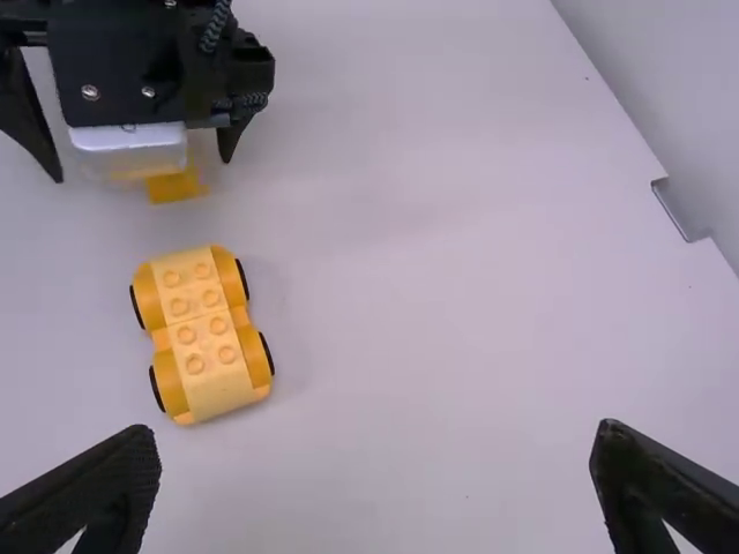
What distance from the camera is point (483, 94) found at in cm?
40.4

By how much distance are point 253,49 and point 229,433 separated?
0.681 ft

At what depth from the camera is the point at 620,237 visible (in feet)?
1.23

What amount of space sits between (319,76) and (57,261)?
23.4 centimetres

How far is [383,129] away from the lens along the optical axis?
360mm

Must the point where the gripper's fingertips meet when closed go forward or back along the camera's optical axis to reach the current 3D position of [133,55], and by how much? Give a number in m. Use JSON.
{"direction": "forward", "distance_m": 0.073}

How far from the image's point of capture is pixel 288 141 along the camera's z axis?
1.097ft

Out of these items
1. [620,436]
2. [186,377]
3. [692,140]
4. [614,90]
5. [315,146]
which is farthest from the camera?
[614,90]

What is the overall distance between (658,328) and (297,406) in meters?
0.28

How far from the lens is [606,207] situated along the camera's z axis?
1.265 feet

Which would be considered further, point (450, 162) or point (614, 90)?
point (614, 90)

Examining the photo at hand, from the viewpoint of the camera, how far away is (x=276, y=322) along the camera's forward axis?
0.920 ft

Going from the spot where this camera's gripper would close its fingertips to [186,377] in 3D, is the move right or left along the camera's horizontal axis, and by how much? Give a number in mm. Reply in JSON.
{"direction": "left", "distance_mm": 92}

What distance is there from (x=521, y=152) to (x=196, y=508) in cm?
35.1

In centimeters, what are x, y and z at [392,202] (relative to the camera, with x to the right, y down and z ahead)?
(1.5, -5.9, 33.5)

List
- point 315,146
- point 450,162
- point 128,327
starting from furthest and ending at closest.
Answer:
1. point 450,162
2. point 315,146
3. point 128,327

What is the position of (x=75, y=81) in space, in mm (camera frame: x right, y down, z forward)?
(-107, -73, 162)

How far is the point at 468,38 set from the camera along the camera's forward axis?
1.407 ft

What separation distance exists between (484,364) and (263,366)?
0.479 ft

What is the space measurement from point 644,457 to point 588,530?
9.82 inches

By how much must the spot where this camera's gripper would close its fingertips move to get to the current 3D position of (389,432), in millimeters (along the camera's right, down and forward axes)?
(10, 55, 176)

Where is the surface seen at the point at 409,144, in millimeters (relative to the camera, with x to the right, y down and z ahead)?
(30, -109, 360)

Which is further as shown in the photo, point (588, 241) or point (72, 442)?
point (588, 241)

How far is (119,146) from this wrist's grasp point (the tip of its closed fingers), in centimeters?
15.3

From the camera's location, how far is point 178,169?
7.92 inches

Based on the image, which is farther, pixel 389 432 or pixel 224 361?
pixel 389 432

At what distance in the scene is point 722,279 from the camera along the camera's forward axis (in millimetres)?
385
